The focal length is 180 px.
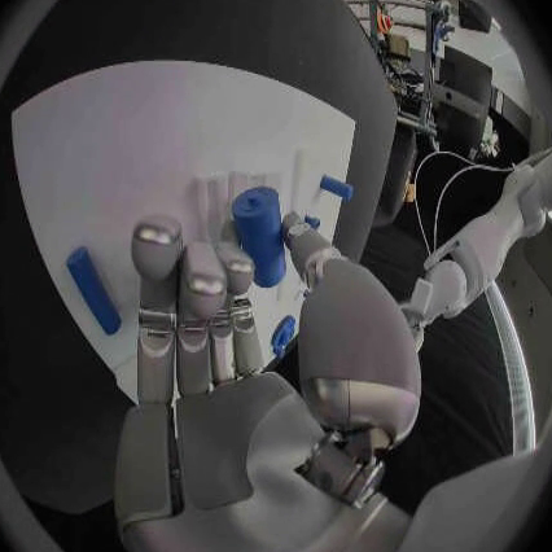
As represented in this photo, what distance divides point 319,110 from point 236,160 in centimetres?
12.4

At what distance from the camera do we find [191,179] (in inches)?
4.18

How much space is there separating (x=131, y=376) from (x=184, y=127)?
18.1 cm

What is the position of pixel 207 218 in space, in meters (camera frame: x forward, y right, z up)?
(0.127, -0.053, 0.037)

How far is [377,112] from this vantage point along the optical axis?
0.297 metres

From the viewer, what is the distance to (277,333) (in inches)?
12.06

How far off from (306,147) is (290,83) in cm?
5.9

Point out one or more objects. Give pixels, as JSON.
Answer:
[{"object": "blue cylinder", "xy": [259, 235]}, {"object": "blue bar", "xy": [92, 289]}]

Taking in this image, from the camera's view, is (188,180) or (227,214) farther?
(227,214)

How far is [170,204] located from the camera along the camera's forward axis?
10.2 centimetres

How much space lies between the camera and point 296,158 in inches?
6.75

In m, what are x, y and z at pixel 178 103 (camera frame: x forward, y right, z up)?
(0.077, -0.060, 0.088)

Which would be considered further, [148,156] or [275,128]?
[275,128]

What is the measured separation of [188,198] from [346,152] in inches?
10.19

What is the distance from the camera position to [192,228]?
4.82 inches

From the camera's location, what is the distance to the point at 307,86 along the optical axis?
144mm

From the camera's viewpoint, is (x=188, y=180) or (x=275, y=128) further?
(x=275, y=128)

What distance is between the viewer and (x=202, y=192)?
0.115 meters
